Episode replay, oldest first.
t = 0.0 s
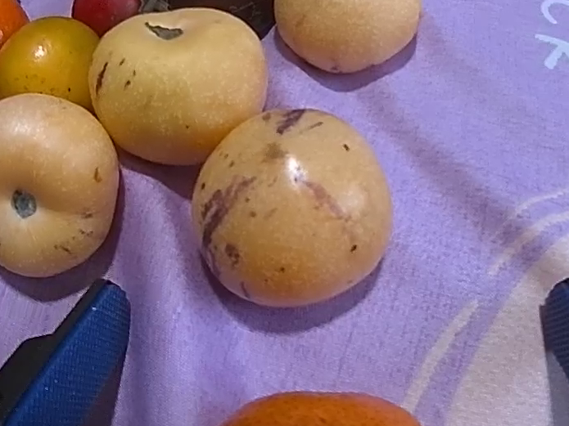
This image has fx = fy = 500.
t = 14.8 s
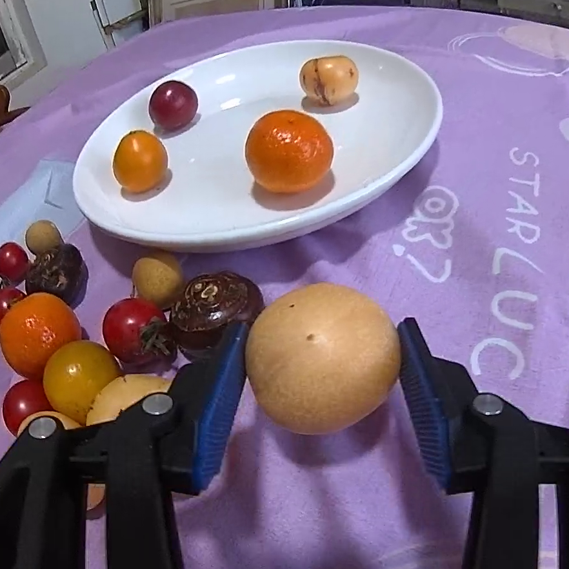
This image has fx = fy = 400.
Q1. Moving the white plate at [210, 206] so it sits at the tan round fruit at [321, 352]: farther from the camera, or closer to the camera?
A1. closer

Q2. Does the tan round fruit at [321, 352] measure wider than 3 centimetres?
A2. Yes

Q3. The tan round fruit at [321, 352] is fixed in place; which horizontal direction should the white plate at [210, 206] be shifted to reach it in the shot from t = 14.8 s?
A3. right

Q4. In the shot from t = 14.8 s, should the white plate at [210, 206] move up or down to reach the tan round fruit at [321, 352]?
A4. down

